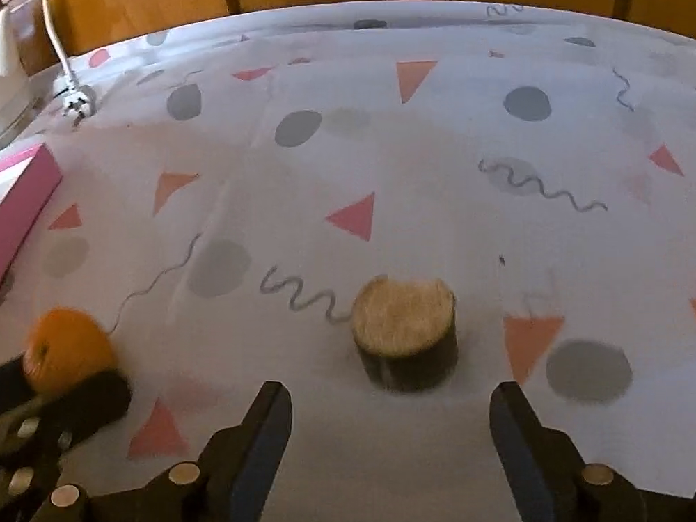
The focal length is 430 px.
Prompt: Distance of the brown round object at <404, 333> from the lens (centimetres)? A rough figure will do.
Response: 13 cm.

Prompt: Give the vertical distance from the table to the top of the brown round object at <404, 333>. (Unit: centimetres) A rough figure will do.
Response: 2 cm.

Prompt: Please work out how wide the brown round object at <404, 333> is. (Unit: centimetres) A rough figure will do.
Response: 3 cm.

